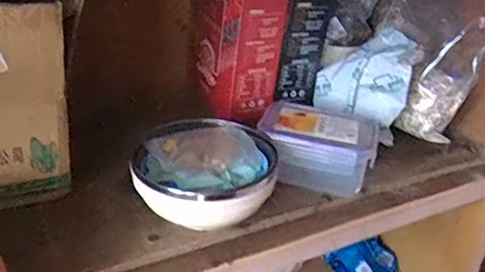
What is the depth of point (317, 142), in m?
0.569
